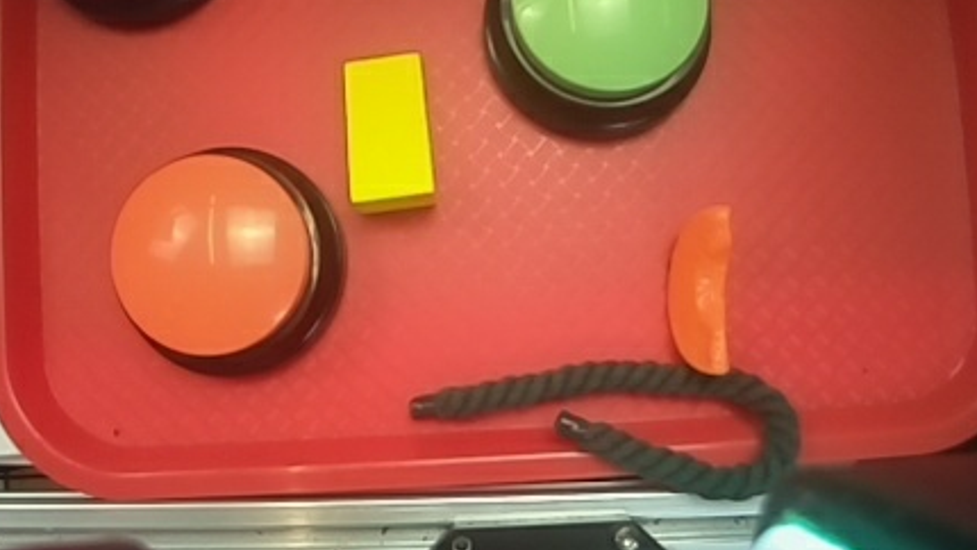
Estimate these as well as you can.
If this image were mirrored top-to-bottom, would the green dome button located at x=603, y=7 then be to the left or right of the yellow wedge block located at x=387, y=130? Answer in JSON.
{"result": "right"}
Does a band rising from the image's bottom edge touch the green dome button located at x=603, y=7 before it touches the yellow wedge block located at x=387, y=130? Answer in JSON.
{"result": "no"}
If this image were rotated a full 360 degrees, on which side of the green dome button located at x=603, y=7 would the yellow wedge block located at x=387, y=130 be, right or left? Answer in JSON.
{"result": "left"}
